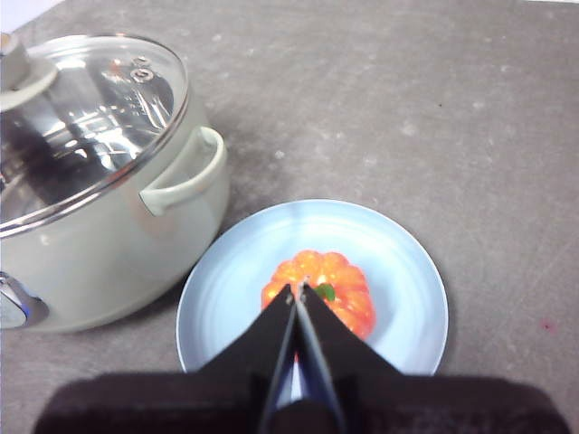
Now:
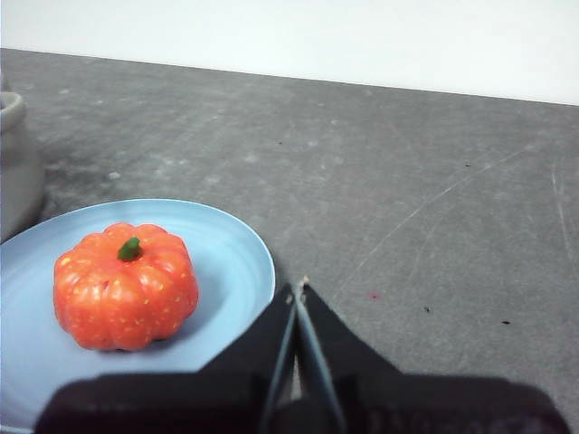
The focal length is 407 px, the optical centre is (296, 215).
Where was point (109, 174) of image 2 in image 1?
[275, 154]
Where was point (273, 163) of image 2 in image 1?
[433, 136]
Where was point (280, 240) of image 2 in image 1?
[444, 245]
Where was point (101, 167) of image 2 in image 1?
[266, 144]
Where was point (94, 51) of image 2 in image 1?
out of view
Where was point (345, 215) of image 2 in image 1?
[516, 215]
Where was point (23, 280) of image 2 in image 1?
[227, 277]
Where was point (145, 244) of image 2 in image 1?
[333, 281]
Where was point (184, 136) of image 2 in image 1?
[337, 98]
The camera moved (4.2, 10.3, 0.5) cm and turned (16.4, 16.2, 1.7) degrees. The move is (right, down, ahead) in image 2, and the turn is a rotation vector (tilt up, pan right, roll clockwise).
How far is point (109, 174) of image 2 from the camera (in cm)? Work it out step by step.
Same point in image 1: (275, 154)
Lens distortion: small
Corrected for the turn = (275, 154) rotated by (-16.4, -16.2, -1.7) degrees = (154, 274)
Disparity in y = 274 − 174 = 100 px
Pixels from centre = 274 − 215 = 59 px
Depth = (focal length × move down − pixels from centre × move ahead) / disparity = (407 × 10.3 − 59 × 0.5) / 100 = (4192.1 − 29.5) / 100 = 4162.6 / 100 = 41.6 cm
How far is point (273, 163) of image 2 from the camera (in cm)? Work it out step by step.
Same point in image 1: (433, 136)
Lens distortion: small
Corrected for the turn = (433, 136) rotated by (-16.4, -16.2, -1.7) degrees = (311, 253)
Disparity in y = 253 − 163 = 90 px
Pixels from centre = 253 − 215 = 38 px
Depth = (focal length × move down − pixels from centre × move ahead) / disparity = (407 × 10.3 − 38 × 0.5) / 90 = (4192.1 − 19) / 90 = 4173.1 / 90 = 46.4 cm
